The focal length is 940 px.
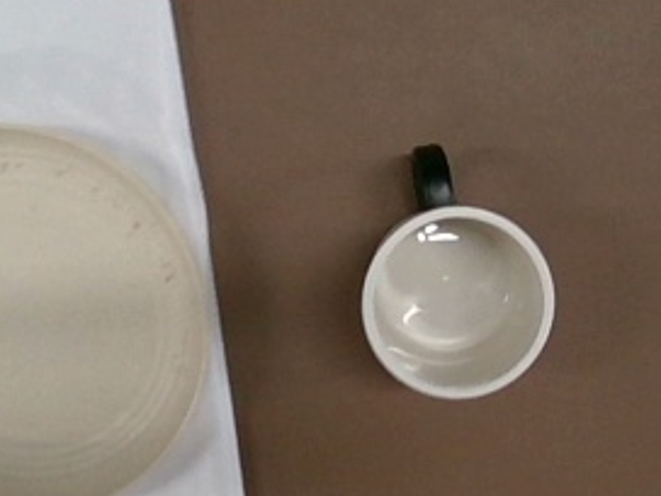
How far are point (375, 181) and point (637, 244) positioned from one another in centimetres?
15.6

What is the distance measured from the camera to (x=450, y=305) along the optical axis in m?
0.546

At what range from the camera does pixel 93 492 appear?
1.814 feet

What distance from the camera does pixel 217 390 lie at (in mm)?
556

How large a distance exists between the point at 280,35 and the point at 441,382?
214mm

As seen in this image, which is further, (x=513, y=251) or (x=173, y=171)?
(x=173, y=171)

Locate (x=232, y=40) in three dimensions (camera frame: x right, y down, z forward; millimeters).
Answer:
(-55, -115, 540)

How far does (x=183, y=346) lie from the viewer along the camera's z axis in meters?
0.551

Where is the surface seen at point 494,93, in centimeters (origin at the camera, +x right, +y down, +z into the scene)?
(9.3, -8.6, 53.7)

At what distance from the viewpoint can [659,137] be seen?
53.5cm

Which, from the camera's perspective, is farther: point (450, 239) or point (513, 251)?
point (450, 239)

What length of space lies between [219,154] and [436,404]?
0.194 metres

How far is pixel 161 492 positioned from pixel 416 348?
0.177m

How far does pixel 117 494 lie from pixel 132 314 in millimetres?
112

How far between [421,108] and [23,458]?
1.017ft

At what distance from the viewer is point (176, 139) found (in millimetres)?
544

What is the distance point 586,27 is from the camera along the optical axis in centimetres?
53.1

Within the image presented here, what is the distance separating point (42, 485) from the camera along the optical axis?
21.76 inches

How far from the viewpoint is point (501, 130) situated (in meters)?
0.539

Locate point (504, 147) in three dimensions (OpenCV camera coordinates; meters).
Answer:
(0.099, -0.057, 0.540)
